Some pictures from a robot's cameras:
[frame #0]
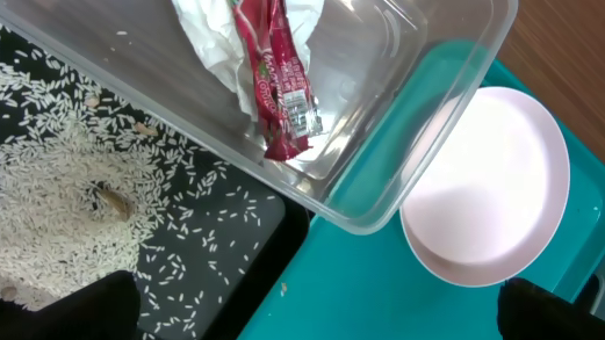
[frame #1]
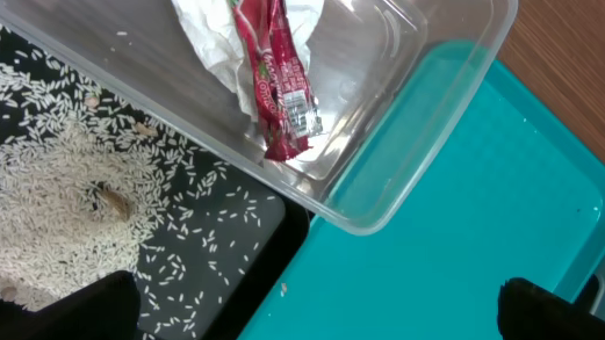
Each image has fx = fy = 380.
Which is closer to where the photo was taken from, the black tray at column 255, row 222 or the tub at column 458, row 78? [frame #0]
The tub.
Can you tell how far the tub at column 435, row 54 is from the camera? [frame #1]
307 millimeters.
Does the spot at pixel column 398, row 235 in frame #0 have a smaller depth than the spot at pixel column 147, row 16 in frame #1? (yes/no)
No.
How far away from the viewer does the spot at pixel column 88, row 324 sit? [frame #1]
79 millimeters.
